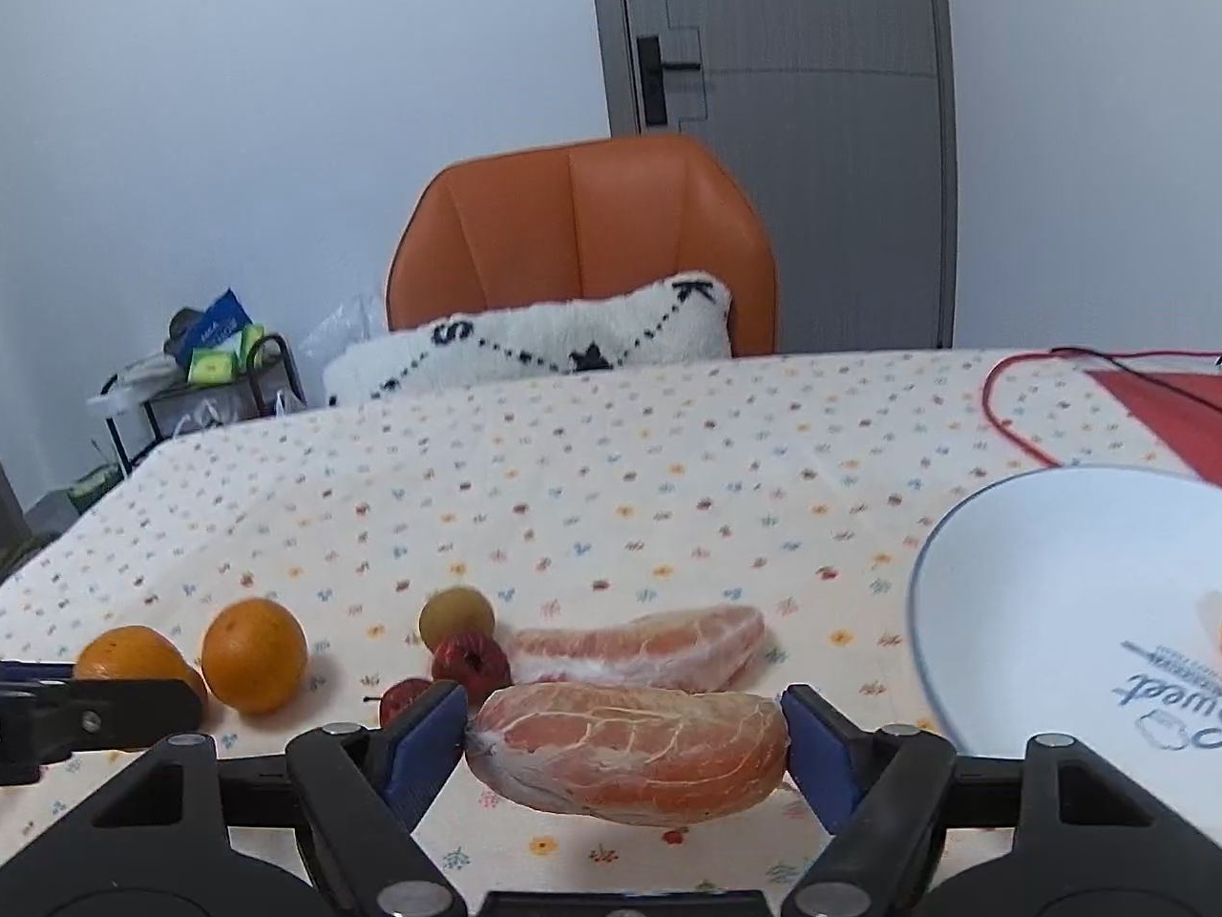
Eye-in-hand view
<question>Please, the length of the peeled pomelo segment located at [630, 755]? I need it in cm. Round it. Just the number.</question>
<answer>6</answer>
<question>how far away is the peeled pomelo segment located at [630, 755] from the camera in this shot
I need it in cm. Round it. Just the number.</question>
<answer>11</answer>
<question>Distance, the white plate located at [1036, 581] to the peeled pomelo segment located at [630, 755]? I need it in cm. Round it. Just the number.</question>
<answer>19</answer>
